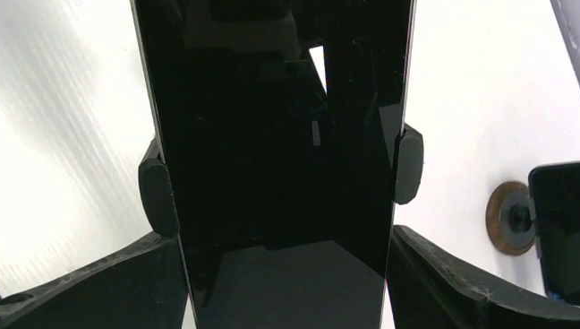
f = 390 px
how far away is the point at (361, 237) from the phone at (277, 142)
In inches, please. 1.7 inches
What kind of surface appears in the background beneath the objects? A plain white surface
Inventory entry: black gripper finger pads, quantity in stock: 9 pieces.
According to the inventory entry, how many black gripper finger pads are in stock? The inventory entry lists 9 pieces in stock.
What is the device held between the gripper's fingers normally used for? It is normally used for making calls and running applications.
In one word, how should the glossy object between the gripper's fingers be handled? Gently
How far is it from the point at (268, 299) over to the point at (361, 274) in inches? 1.3 inches
